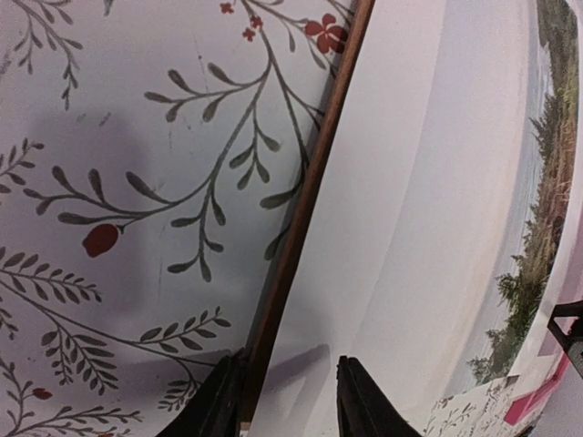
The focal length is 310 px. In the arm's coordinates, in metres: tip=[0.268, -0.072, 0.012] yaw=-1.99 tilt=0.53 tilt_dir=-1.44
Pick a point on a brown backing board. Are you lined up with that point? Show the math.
Brown backing board: at (305, 200)
Where the gripper would land: (279, 359)
Offset right in the image: about 0.011 m
Offset up in the image: about 0.055 m
Image right, in the arm's axes = (cos(yaw), sin(yaw)) = (cos(-1.99), sin(-1.99)) = (-0.407, -0.913)
Image up, in the arm's axes = (-sin(yaw), cos(yaw)) = (0.913, -0.407)
Move = offset right * image right + offset up * image up = 0.011 * (-0.407, -0.913) + 0.055 * (0.913, -0.407) = (0.046, -0.032) m
New position = tip + move = (0.268, -0.072) + (0.046, -0.032) = (0.314, -0.104) m
Length of the move = sqrt(0.046^2 + (-0.032)^2) = 0.056 m
Lined up (within 0.02 m)? 0.056 >= 0.02, so no
